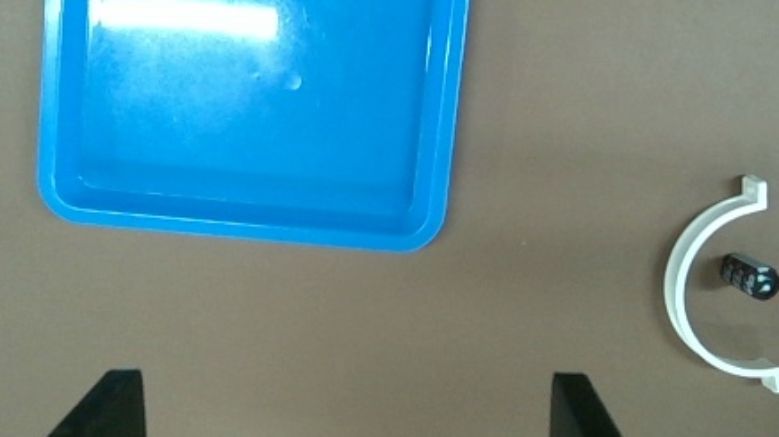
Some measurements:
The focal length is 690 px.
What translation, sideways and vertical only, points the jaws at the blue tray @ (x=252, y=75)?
4.2 inches to the left / 3.5 inches up

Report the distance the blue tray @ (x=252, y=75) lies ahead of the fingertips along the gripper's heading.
16.8 inches

